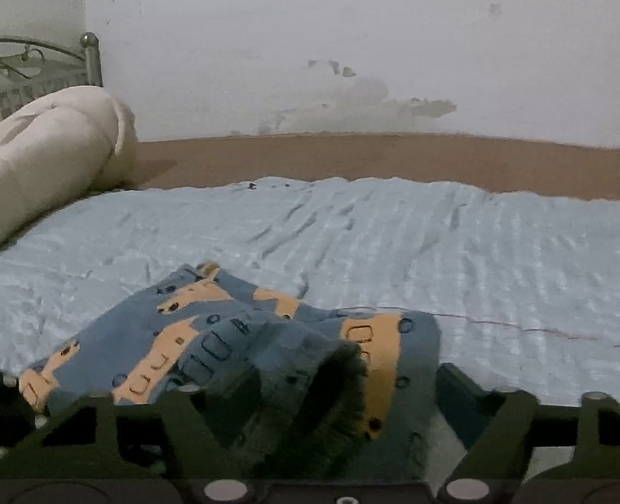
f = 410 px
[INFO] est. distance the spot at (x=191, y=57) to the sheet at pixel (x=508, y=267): 149.1 cm.
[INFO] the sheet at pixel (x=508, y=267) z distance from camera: 30.1 cm.
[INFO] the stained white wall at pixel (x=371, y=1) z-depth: 111.1 cm.
